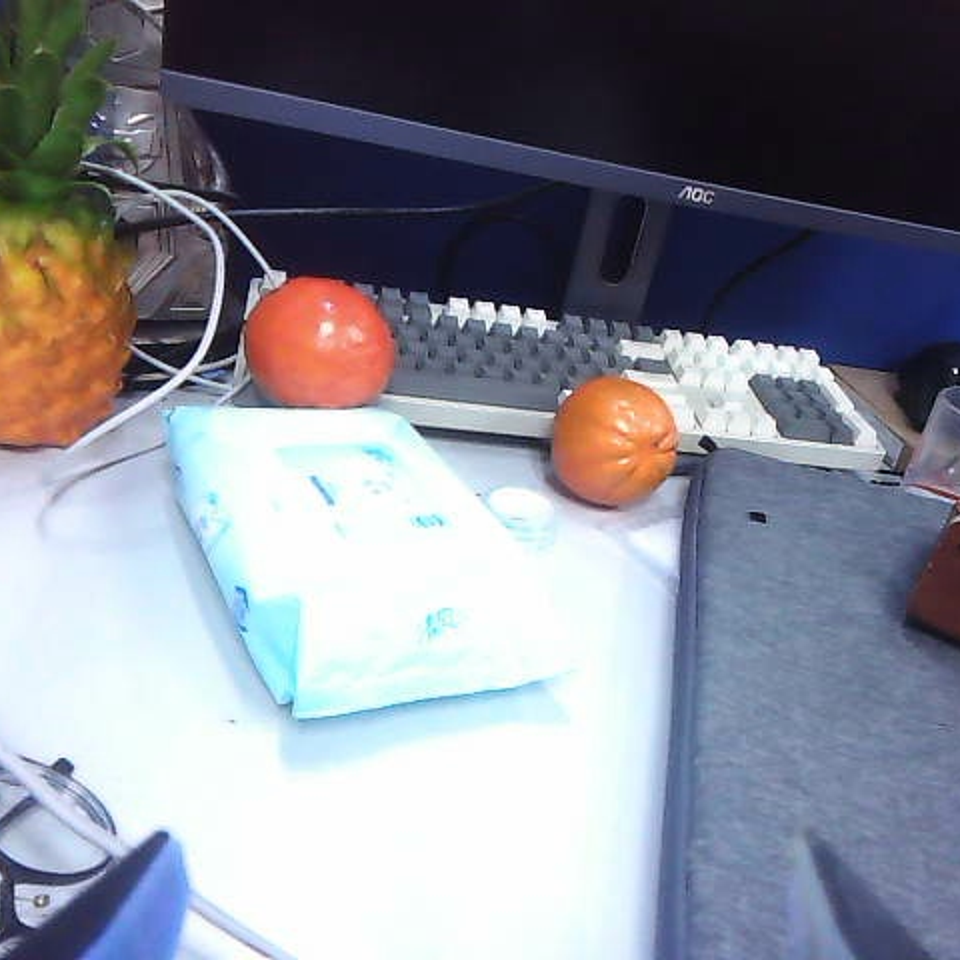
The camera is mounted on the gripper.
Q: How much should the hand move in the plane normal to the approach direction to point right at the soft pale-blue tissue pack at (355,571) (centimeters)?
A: Move 7.8cm left and 12.5cm down.
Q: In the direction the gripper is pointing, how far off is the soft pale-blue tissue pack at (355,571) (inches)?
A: 9.1in more.
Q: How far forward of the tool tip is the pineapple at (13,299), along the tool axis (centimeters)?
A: 33.1cm from the fingertips.
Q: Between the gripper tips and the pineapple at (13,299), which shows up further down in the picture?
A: In the picture, the gripper tips appear further down.
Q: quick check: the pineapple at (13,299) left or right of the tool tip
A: From what I can see, left.
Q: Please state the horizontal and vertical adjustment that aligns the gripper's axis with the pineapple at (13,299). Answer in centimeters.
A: Shift 24.4cm left and 4.7cm down.
